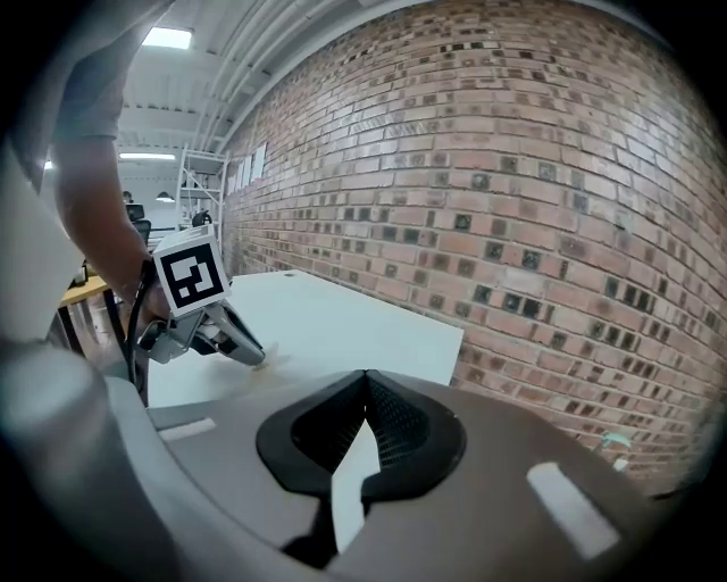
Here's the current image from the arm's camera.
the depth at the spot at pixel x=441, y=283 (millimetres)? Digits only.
475
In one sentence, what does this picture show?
It shows a wide-angle view past a gripper toward a white table by a brick wall, where a person's arm is working a second gripper with a marker cube on it.
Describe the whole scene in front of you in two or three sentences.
A white table stands beside a long brick wall in an indoor workspace with bright ceiling lights. On the left, a person's arm reaches down to a gripper device carrying a cube with a black-and-white square marker. The dark fingers of my own gripper are at the bottom of the view, and shelving and furniture can be seen in the background.
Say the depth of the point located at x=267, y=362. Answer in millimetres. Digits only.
239
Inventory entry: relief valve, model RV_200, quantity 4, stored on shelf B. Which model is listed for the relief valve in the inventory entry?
The relief valve is listed as model RV_200.
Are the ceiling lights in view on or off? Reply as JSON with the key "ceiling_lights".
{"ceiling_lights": "on"}
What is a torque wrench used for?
A torque wrench is used to tighten a nut or bolt to a specific torque.
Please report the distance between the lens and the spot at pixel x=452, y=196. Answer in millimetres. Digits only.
414
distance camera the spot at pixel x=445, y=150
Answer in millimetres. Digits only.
393
